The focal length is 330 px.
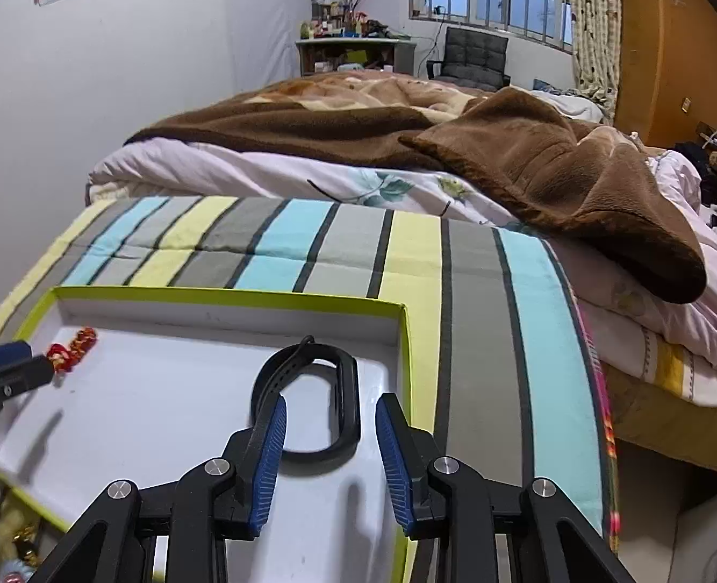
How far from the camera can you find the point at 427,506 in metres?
0.064

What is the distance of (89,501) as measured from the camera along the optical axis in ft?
0.349

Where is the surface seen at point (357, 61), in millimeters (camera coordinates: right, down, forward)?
(33, -1688, 1999)

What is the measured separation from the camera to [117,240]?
27.9 cm

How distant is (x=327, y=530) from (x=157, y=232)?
0.979 feet

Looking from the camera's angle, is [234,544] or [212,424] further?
[212,424]

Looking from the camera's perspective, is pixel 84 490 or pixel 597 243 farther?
pixel 597 243

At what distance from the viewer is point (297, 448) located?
147mm

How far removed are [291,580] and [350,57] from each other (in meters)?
2.641

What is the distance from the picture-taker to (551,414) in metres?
0.159

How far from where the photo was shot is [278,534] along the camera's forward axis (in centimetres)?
11.5

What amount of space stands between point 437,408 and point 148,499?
0.478 feet

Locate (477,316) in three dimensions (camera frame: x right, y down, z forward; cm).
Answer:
(8.2, 1.6, 21.7)

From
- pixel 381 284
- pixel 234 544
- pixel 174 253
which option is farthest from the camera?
pixel 174 253

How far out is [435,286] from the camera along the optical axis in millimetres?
237

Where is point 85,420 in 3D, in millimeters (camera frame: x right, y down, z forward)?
(-168, 77, 141)

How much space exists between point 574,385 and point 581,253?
28.3 cm

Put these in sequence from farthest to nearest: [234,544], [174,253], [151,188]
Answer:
1. [151,188]
2. [174,253]
3. [234,544]

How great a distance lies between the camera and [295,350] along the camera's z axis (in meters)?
0.170

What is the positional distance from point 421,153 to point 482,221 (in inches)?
6.43

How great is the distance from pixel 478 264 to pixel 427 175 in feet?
0.786

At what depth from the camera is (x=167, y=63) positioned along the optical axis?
3.478 feet

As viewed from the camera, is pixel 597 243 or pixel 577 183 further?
pixel 577 183
